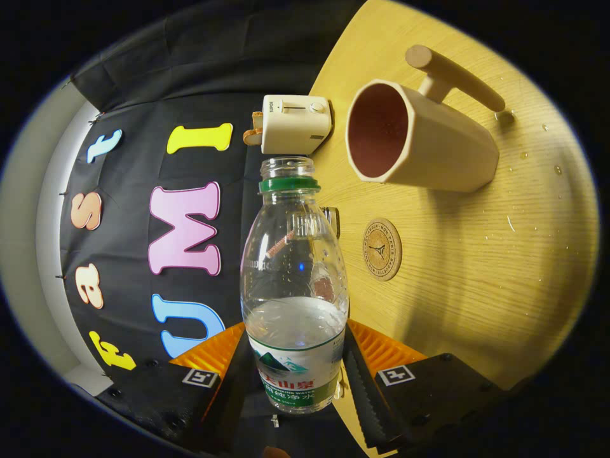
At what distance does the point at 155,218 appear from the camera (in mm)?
602

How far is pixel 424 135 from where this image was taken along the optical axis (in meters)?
0.087

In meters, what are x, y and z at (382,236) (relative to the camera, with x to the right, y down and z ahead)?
(0.110, 0.011, 0.279)

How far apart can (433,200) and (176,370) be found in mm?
259

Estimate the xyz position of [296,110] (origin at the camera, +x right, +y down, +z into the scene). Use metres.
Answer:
(-0.016, -0.281, 0.365)

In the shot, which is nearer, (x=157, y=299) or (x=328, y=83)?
(x=328, y=83)

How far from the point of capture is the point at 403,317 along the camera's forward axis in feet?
0.732

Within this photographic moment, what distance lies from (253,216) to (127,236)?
51.6cm

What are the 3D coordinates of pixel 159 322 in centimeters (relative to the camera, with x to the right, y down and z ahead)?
(-52.9, 38.3, 54.7)

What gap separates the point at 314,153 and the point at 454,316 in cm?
56.6

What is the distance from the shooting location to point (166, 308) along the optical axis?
56.2 cm

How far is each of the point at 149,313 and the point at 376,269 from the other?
78.2 cm

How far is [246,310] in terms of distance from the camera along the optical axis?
0.100 meters

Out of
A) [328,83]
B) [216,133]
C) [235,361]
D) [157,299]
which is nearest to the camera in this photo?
[235,361]

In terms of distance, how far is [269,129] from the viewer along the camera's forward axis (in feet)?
1.225

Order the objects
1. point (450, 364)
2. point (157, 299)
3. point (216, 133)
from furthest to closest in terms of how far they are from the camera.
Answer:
point (216, 133), point (157, 299), point (450, 364)

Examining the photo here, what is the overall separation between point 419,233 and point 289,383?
0.211m

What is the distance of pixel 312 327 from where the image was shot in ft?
0.303

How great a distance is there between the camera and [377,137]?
0.516 feet

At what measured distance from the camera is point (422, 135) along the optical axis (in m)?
0.087

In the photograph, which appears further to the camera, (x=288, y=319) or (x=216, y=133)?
(x=216, y=133)

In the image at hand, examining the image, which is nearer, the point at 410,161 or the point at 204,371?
the point at 204,371

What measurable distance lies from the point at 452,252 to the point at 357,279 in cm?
20.5
